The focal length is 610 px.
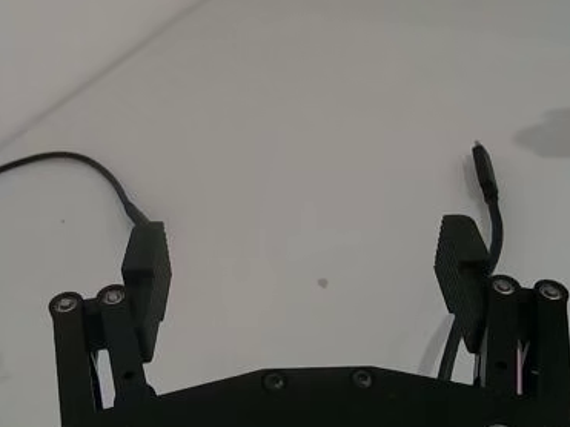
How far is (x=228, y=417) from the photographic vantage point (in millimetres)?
107

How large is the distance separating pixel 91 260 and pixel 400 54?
9.53 inches

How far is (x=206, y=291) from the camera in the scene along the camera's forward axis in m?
0.316

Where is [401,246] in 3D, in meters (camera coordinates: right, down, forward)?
(0.057, 0.016, 0.298)

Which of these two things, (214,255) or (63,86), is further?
(63,86)

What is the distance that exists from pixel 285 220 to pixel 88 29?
0.889 feet

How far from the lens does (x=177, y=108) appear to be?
448 millimetres

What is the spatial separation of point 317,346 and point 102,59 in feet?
1.125

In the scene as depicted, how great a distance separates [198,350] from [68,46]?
30.6 cm

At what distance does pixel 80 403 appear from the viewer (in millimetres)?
126

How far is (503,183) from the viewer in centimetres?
30.8

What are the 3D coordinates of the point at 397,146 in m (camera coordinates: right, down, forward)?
(0.064, -0.038, 0.345)

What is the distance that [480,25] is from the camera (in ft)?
1.338

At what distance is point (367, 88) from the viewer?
15.48 inches

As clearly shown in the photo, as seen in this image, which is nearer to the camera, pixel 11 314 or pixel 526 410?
pixel 526 410

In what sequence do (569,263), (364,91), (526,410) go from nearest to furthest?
1. (526,410)
2. (569,263)
3. (364,91)

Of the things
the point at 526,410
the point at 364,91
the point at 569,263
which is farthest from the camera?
the point at 364,91

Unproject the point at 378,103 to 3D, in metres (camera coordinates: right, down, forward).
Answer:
(0.059, -0.069, 0.378)

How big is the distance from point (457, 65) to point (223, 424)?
0.329 m

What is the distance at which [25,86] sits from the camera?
474 mm

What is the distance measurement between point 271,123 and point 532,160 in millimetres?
165

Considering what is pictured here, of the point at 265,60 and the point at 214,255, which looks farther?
the point at 265,60

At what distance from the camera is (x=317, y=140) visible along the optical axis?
1.218ft
